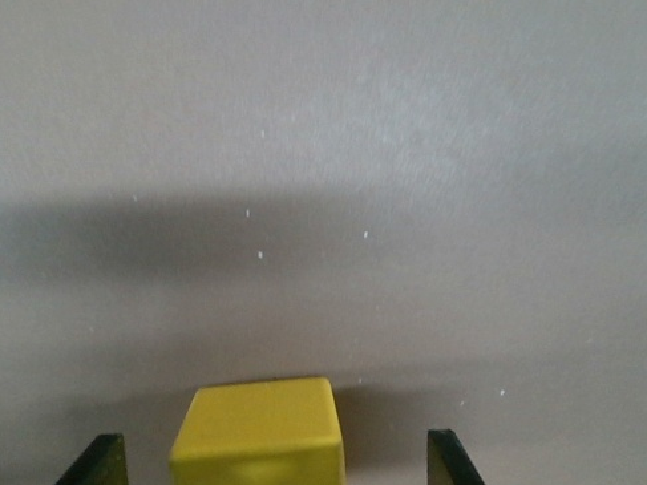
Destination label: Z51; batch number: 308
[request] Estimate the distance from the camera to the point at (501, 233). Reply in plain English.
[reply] Its depth is about 7.3in.
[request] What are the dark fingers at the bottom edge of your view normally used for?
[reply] They are gripper fingers, normally used for grasping and holding objects.
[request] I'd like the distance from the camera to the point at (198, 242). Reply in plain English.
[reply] I'd estimate 7.1in.
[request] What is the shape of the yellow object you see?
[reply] Boxy, with flat sides
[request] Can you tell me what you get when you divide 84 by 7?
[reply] Dividing 84 by 7 gives 12.
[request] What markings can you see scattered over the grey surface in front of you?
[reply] The grey surface has small white specks scattered over it.
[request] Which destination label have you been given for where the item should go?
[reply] Z51
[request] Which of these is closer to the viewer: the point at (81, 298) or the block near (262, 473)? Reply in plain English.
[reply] The block near (262, 473), I think.
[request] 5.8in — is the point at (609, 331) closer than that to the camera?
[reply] no
